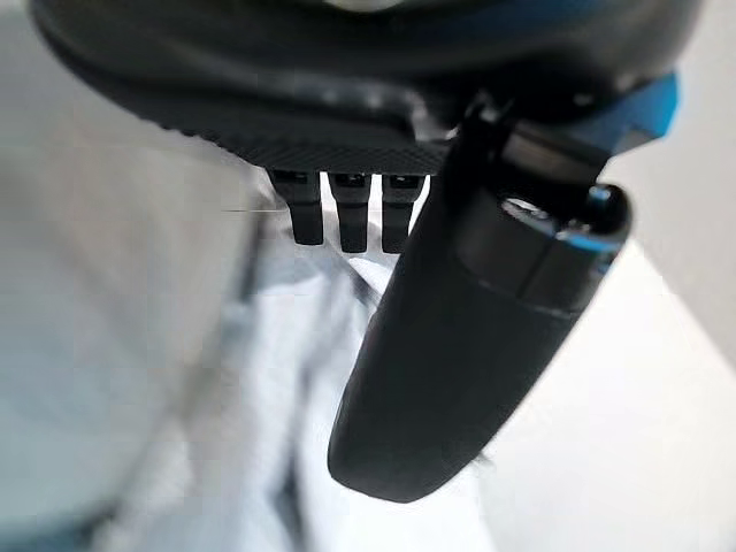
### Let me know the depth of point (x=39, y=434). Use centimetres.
About 11.9 centimetres.

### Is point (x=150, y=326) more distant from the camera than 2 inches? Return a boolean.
true

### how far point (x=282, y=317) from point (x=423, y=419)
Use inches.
Straight line: 5.6 inches.

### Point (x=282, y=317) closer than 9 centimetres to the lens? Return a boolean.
false

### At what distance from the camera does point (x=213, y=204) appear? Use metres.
It's 0.151 metres away.

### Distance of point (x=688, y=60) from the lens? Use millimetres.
Looks like 328 millimetres.

